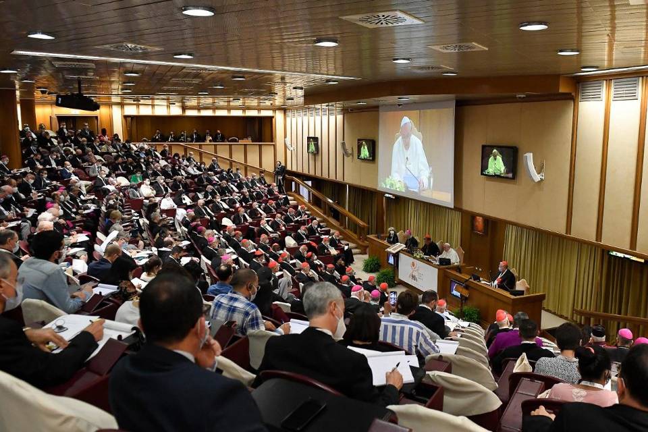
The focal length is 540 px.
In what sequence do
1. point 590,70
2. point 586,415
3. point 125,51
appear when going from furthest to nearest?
point 590,70 → point 125,51 → point 586,415

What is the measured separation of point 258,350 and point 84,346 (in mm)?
1255

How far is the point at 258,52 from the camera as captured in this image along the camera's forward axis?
7645 mm

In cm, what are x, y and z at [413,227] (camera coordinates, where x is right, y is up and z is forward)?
(293, -39, 1781)

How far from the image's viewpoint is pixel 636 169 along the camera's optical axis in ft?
29.9

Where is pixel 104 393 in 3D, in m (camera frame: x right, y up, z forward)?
(-0.98, -0.79, 2.42)

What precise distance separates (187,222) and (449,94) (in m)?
6.44

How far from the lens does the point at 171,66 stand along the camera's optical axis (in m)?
9.60

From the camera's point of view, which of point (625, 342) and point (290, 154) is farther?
point (290, 154)

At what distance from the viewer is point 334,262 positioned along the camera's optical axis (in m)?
13.7

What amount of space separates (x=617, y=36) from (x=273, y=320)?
4.89 metres

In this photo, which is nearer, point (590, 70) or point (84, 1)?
point (84, 1)

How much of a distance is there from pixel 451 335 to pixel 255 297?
86.2 inches

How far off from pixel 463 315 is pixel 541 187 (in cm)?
310

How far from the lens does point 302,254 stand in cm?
1255

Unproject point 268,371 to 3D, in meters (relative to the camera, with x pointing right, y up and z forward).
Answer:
(-0.21, -0.59, 2.05)

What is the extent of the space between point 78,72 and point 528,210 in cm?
962

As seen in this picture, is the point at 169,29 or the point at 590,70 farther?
the point at 590,70

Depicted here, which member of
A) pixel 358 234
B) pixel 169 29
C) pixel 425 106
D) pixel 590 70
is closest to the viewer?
pixel 169 29

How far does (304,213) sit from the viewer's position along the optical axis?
19.4m

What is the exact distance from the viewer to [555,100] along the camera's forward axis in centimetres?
1070

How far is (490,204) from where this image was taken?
12.9 m

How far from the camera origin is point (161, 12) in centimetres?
496
